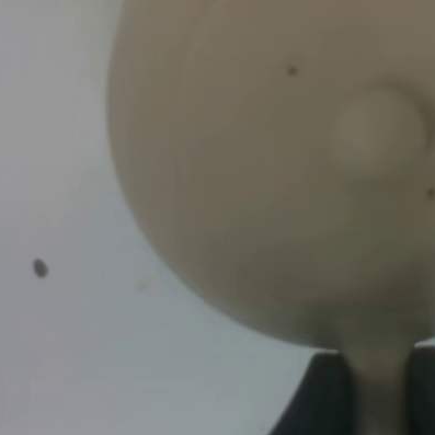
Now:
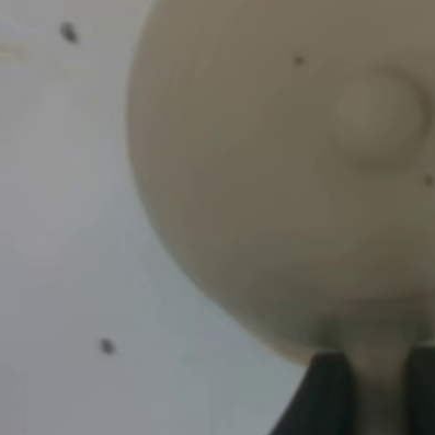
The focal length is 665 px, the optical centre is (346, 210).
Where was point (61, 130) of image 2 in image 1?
out of view
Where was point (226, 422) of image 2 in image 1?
[189, 356]
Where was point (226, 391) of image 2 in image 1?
[188, 322]
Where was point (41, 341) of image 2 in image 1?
out of view
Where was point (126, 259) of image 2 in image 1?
[63, 168]
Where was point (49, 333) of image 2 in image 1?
out of view
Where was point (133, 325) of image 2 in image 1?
[75, 247]
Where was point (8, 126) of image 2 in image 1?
out of view
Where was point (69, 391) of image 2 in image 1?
[6, 322]
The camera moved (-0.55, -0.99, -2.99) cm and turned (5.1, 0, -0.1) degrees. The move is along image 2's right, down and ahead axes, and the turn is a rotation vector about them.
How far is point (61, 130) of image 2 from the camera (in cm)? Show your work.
In image 1: out of view, so can't triangulate
Estimated depth ≈ 19.1 cm
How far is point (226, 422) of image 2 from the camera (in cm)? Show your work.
In image 1: (189, 356)
Lens distortion: small
With the camera's turn undone = (189, 356) rotated by (-5.1, 0, 0.1) degrees = (185, 419)
Parallax in x = 185 − 226 = -41 px
Pixels from centre = 185 − 346 = -161 px
Depth = (focal length × move right − pixels from centre × move ahead) ÷ parallax = (665 × (-0.55) − (-161) × (-2.99)) ÷ (-41) = (-365.75 − 481.39) ÷ (-41) = -847.14 ÷ (-41) = 20.7 cm
